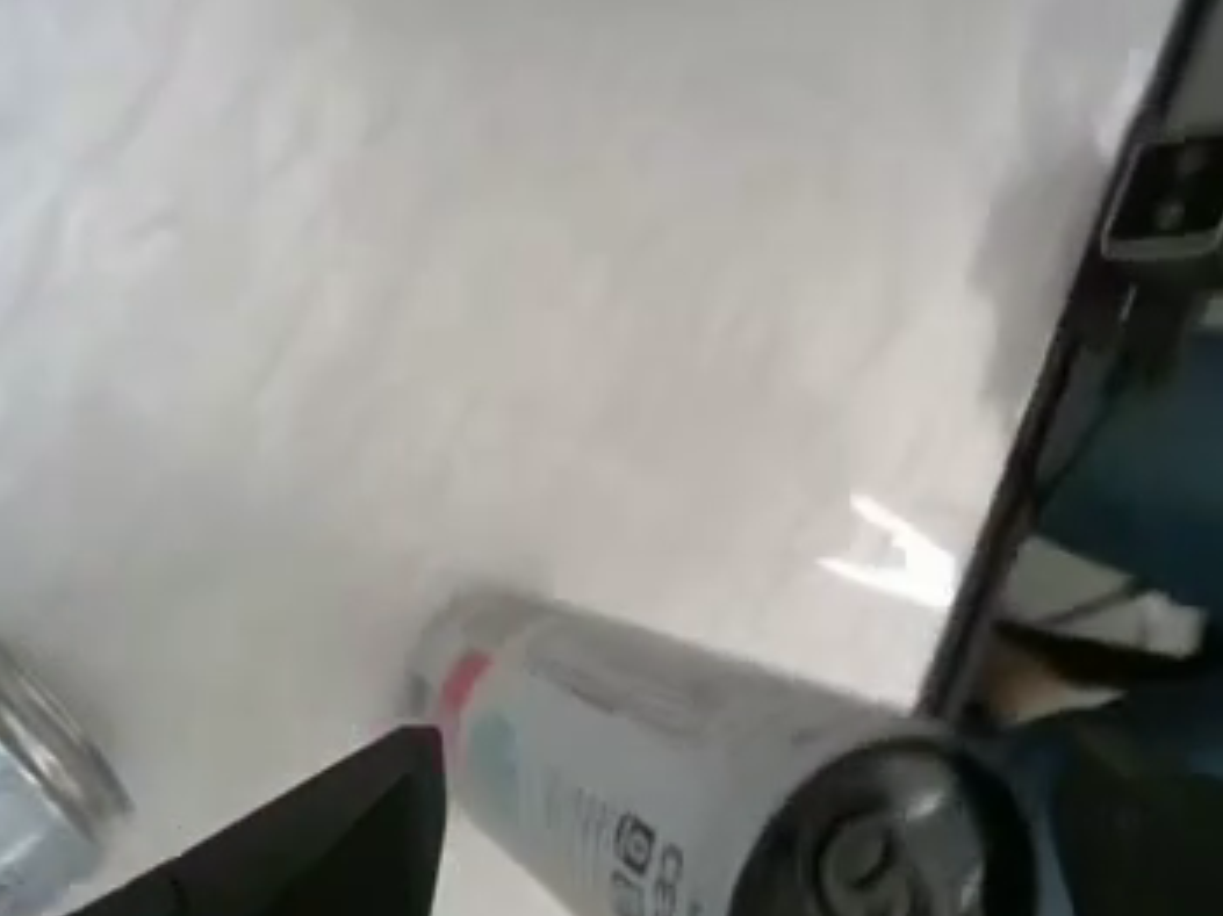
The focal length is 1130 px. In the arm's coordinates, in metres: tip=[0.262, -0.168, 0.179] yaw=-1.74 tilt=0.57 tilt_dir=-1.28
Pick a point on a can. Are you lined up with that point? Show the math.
Can: pixel (750, 774)
Where the gripper would land: (305, 588)
Gap right in the picture ≈ 0.026 m
Gap up in the picture ≈ -0.013 m
Picture right, in the arm's axes = (cos(yaw), sin(yaw)) = (cos(-1.74), sin(-1.74)) = (-0.168, -0.986)
Picture up, in the arm's axes = (-sin(yaw), cos(yaw)) = (0.986, -0.168)
Move = gap right · picture right + gap up · picture up = 0.026 · (-0.168, -0.986) + (-0.013) · (0.986, -0.168) = (-0.017, -0.023) m
Goal = tip + move = (0.262, -0.168) + (-0.017, -0.023) = (0.245, -0.191) m
Length of the move = √((-0.017)² + (-0.023)²) = 0.029 m
Lined up (within 0.02 m)? 0.029 ≥ 0.02, so no
